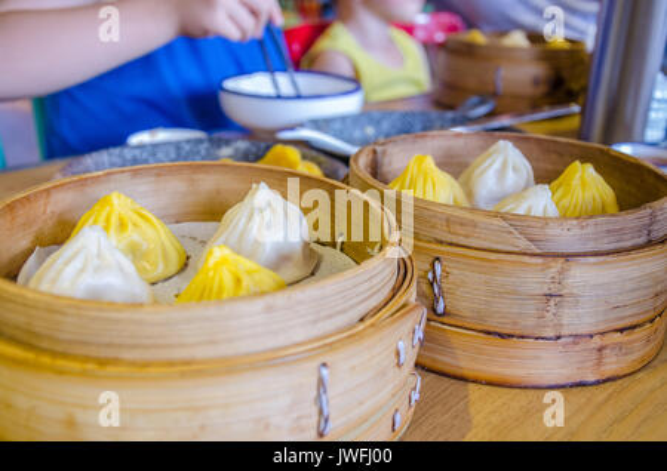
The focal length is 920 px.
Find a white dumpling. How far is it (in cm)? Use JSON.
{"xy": [92, 271], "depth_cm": 48.2}
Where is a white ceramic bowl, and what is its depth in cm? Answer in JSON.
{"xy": [288, 105], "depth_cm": 74.5}
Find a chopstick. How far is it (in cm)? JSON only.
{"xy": [285, 59], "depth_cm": 86.2}
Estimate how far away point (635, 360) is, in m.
0.527
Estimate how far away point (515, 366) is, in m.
0.519
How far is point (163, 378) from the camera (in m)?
0.437
